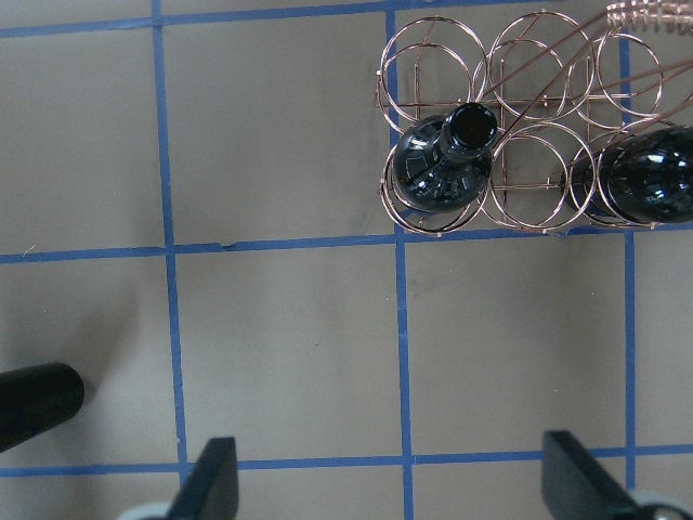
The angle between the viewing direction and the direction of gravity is 5 deg.
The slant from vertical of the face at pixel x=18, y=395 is 6 deg.
